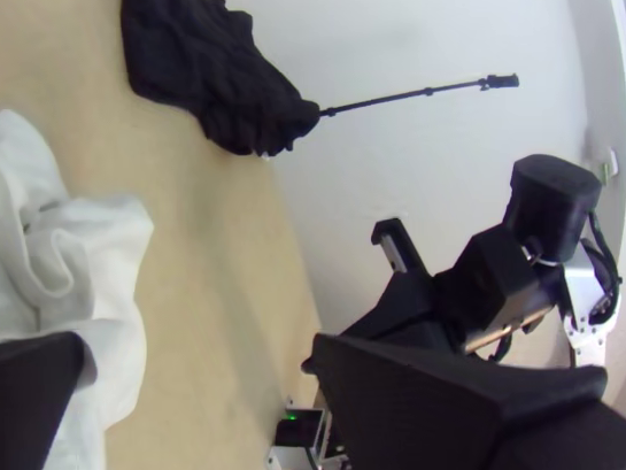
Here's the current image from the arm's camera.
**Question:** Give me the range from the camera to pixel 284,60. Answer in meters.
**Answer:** 1.572m

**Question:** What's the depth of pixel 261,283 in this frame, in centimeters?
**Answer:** 47.3cm

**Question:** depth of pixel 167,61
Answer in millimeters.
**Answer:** 282mm

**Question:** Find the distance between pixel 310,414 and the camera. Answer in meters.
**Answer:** 0.479m

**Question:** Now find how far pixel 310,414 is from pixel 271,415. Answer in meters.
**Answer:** 0.054m

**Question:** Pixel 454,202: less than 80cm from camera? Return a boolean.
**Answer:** False

